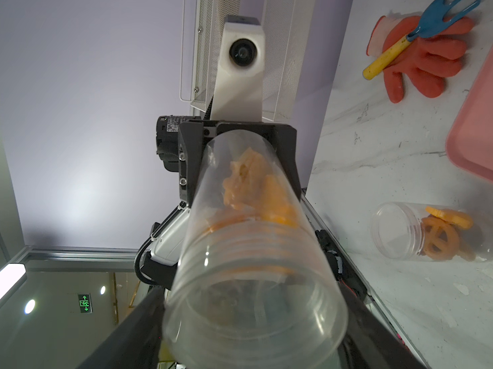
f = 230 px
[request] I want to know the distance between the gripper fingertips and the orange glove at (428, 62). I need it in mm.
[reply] Approximately 431 mm.
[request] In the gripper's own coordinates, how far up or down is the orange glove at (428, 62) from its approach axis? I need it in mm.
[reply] 73 mm up.
